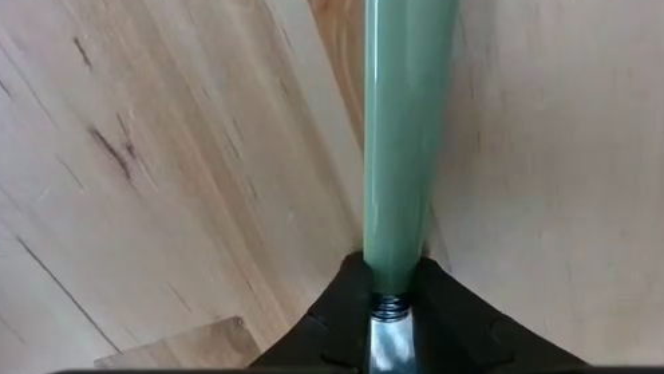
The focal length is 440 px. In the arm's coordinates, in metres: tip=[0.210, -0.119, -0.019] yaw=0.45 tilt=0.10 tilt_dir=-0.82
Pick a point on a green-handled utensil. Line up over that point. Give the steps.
Green-handled utensil: pixel (399, 119)
Spot straight below the gripper: (393, 280)
Error right in the image ≈ -0.002 m
Error up in the image ≈ 0.044 m
Image right, in the arm's axes = (cos(yaw), sin(yaw)) = (cos(0.45), sin(0.45)) = (0.900, 0.435)
Image up, in the arm's axes = (-sin(yaw), cos(yaw)) = (-0.435, 0.900)
Move = error right × image right + error up × image up = -0.002 × (0.900, 0.435) + 0.044 × (-0.435, 0.900) = (-0.021, 0.039) m
New position = tip + move = (0.210, -0.119) + (-0.021, 0.039) = (0.189, -0.080) m
Distance to move = √((-0.021)² + 0.039²) = 0.044 m
Lined up before moving (within 0.02 m)? 0.044 ≥ 0.02, so no
